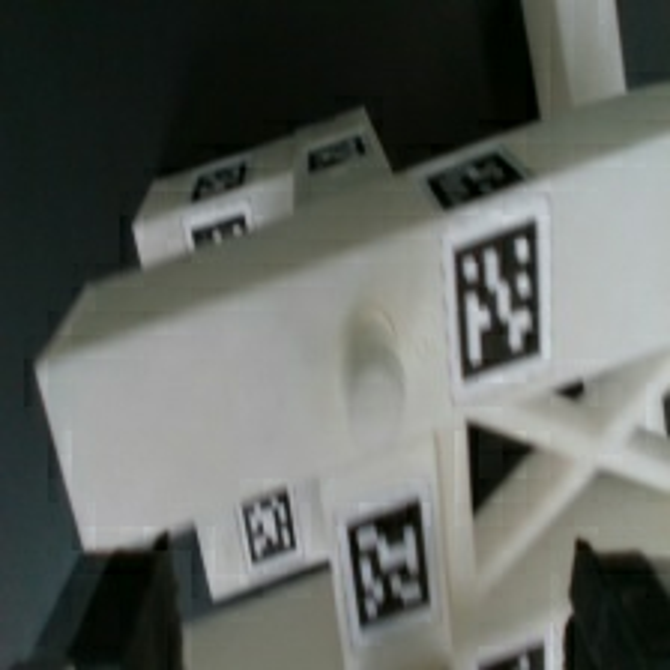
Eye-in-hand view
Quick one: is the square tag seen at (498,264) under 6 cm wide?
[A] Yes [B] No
[A]
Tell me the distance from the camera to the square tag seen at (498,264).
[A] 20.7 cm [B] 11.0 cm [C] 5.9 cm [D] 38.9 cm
[B]
